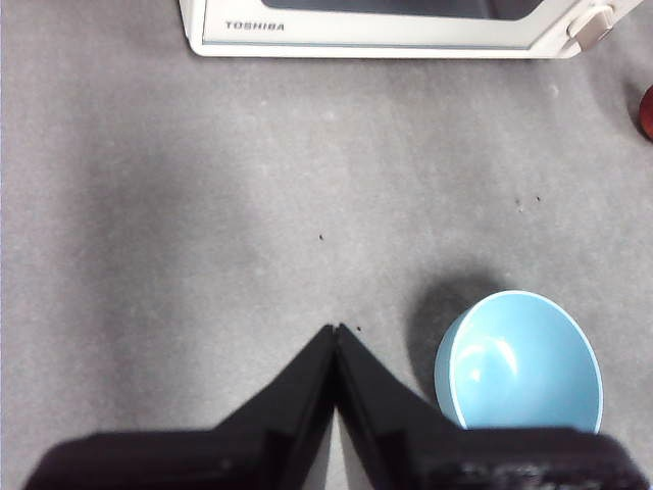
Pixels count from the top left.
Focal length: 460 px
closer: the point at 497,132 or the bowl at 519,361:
the bowl at 519,361
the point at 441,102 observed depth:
16.5 in
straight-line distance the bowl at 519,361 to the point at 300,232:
7.9 in
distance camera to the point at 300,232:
13.5 in
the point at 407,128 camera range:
15.8 in
